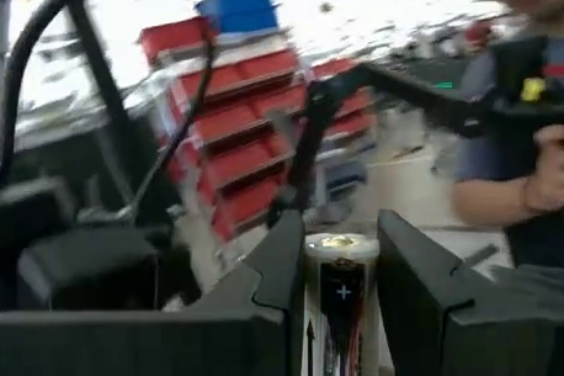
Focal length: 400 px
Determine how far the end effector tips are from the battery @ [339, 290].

~2.0 cm.

